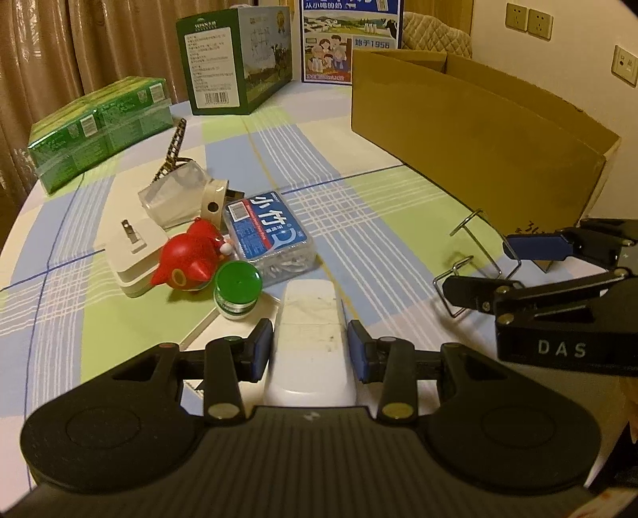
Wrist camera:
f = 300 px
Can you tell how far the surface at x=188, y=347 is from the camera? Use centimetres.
18.9 cm.
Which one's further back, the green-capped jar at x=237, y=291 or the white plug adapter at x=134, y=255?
The white plug adapter.
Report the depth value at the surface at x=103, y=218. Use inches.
11.6 in.
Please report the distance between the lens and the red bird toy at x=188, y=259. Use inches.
7.8 in.
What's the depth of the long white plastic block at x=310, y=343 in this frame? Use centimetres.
12.8 cm.
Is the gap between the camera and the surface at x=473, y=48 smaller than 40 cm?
No.
